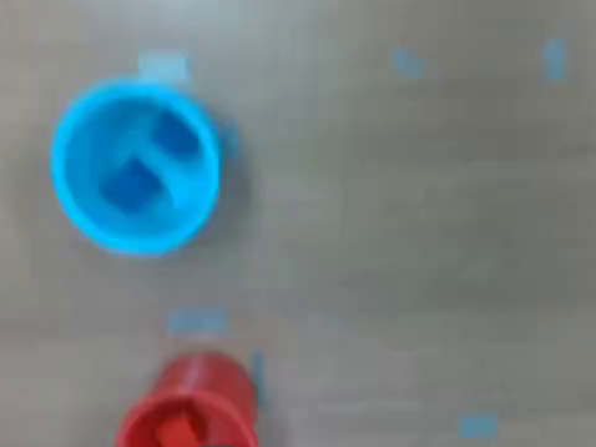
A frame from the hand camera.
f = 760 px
[request] What is the depth value of pixel (582, 287)?
(A) 862 millimetres
(B) 534 millimetres
(C) 331 millimetres
(D) 1392 millimetres
[reply] B
[request] what is distance of pixel (258, 184) to the camera
(A) 360 millimetres
(B) 750 millimetres
(C) 519 millimetres
[reply] C
[request] Estimate the real-world distance between pixel (458, 316) and pixel (582, 287).
(A) 55 millimetres
(B) 87 millimetres
[reply] B
[request] Can you tell how far pixel (552, 180) is from the camera?
(A) 511 millimetres
(B) 774 millimetres
[reply] A
